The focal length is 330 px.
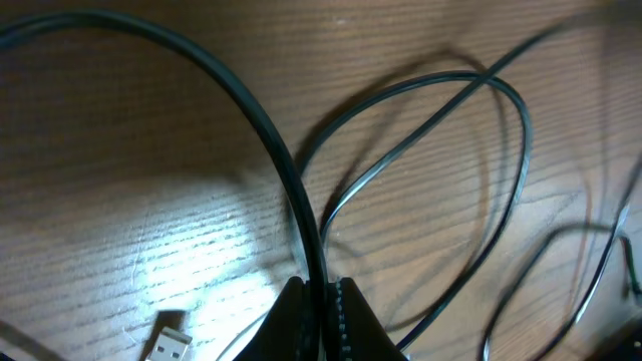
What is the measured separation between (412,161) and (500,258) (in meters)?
0.109

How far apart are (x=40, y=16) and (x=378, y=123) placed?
0.123m

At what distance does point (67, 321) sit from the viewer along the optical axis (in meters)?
0.113

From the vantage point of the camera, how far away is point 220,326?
13.9 cm

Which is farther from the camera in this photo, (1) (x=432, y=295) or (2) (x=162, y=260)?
(1) (x=432, y=295)

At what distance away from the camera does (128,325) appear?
0.402ft

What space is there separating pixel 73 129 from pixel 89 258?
4.4 centimetres

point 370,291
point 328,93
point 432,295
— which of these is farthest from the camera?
point 432,295

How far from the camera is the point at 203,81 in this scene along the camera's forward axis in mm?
114

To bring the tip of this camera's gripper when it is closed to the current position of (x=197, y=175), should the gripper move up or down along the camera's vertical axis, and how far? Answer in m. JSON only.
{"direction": "up", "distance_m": 0.036}

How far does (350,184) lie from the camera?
15.1cm

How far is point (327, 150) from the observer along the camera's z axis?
0.142 m

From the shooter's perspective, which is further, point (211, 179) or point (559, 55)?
point (559, 55)

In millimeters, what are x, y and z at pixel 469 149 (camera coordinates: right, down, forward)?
(82, -17, 181)

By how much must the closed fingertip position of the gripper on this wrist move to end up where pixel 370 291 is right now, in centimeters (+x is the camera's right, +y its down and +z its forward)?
(2.6, 2.5, 7.7)

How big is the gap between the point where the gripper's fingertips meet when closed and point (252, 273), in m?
0.054

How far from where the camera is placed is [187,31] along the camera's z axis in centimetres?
10.9

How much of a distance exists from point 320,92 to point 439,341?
17.6cm

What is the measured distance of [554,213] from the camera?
9.20 inches

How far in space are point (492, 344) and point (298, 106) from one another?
22.8 cm

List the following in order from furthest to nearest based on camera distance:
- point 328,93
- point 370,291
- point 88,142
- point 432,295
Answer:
1. point 432,295
2. point 370,291
3. point 328,93
4. point 88,142

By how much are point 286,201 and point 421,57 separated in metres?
0.092

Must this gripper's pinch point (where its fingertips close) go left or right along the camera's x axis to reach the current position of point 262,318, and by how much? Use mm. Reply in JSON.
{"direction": "left", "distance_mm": 27}

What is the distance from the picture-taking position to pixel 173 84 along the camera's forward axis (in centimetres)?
11.1

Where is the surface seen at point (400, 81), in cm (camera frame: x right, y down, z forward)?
(3.6, -4.6, 15.0)

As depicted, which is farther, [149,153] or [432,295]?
[432,295]

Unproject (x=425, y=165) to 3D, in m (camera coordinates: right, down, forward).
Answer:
(0.053, -0.008, 0.169)
